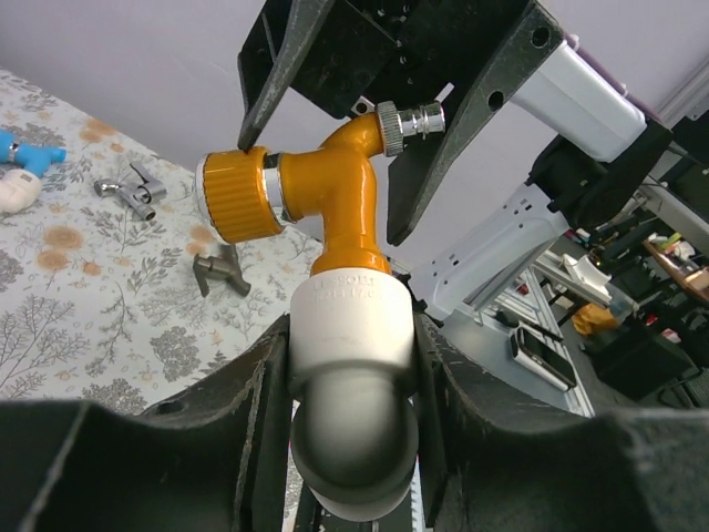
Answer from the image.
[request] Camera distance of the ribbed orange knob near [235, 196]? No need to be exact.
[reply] The z-distance from the camera to the ribbed orange knob near [235, 196] is 6 inches.
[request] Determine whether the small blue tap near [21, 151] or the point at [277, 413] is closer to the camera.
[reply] Of the small blue tap near [21, 151] and the point at [277, 413], the one in front from the camera's view is the point at [277, 413].
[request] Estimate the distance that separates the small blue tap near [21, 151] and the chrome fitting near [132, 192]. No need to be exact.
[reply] Measured point to point, the small blue tap near [21, 151] and the chrome fitting near [132, 192] are 5 inches apart.
